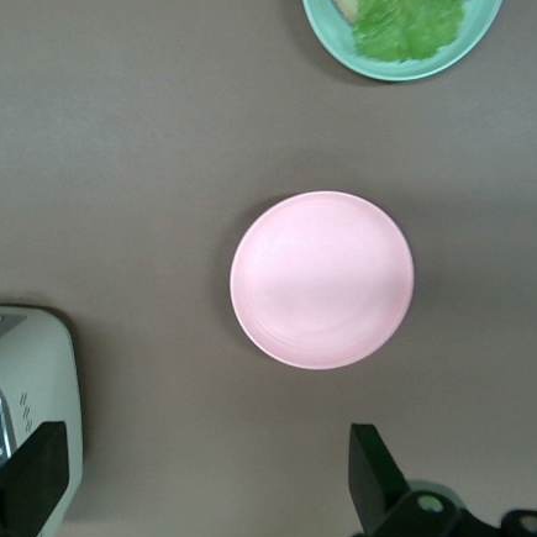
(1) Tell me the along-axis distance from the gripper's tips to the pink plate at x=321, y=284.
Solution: That'd be 380 mm.
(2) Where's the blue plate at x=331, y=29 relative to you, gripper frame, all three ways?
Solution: The fingertips need to go 102 mm to the right, 276 mm up and 335 mm forward.
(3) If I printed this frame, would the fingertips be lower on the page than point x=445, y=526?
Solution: No.
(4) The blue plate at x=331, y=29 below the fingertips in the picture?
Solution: No.
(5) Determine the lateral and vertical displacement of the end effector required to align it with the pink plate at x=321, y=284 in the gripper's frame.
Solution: 103 mm to the right and 15 mm up.
